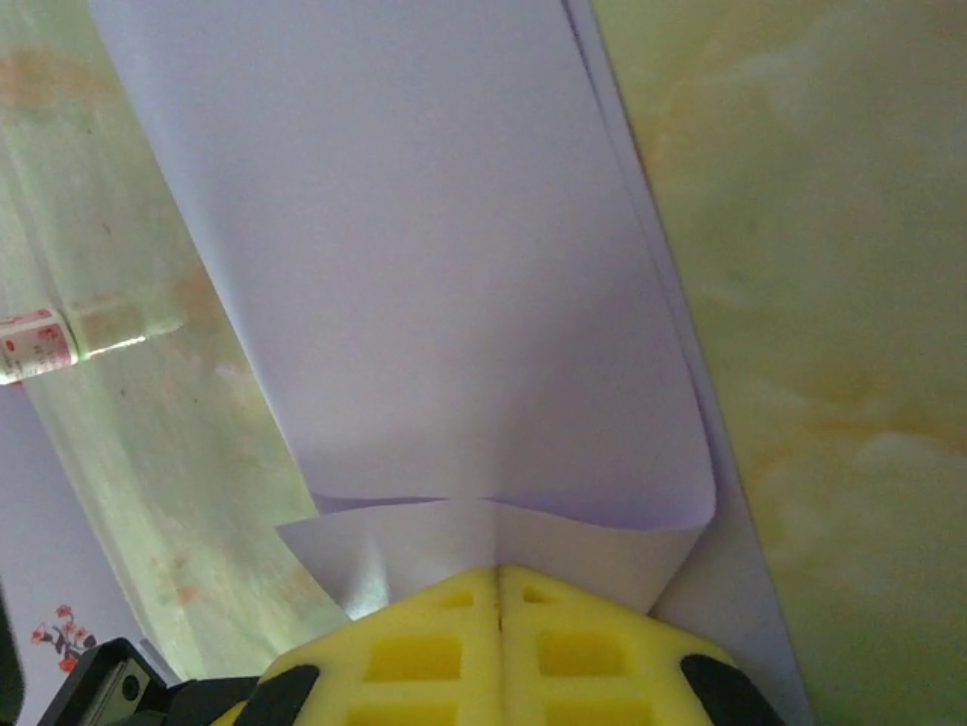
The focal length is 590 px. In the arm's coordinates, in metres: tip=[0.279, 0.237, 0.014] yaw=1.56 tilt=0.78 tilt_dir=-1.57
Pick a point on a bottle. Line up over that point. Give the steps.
Bottle: pixel (49, 339)
Going straight down, the gripper lands at: (503, 591)
Gap right in the picture ≈ -0.276 m
Gap up in the picture ≈ -0.027 m (measured parallel to the ground, though from here the point appears above the landing spot)
Picture right, in the arm's axes = (cos(yaw), sin(yaw)) = (cos(1.56), sin(1.56)) = (0.011, 1.000)
Picture up, in the arm's axes = (-sin(yaw), cos(yaw)) = (-1.000, 0.011)
Move = gap right · picture right + gap up · picture up = -0.276 · (0.011, 1.000) + (-0.027) · (-1.000, 0.011) = (0.024, -0.276) m
Goal = tip + move = (0.279, 0.237) + (0.024, -0.276) = (0.303, -0.039) m
Distance to move = √(0.024² + (-0.276)²) = 0.277 m
Lined up before the move (within 0.02 m)? 0.277 ≥ 0.02, so no
